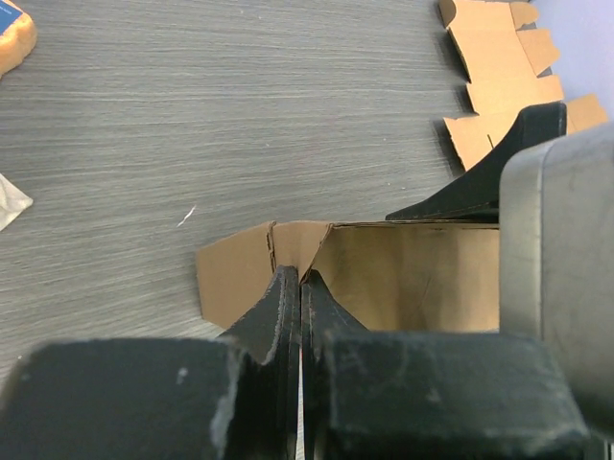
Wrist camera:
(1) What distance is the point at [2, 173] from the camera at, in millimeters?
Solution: 284 mm.
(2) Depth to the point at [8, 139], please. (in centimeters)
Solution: 29.1 cm.
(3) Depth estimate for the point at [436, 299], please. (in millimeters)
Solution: 196 mm.
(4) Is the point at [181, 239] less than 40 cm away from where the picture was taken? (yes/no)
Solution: Yes.
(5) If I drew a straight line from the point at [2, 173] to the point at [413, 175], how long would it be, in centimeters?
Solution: 40.7 cm.
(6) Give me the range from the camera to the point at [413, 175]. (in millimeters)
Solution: 466 mm.
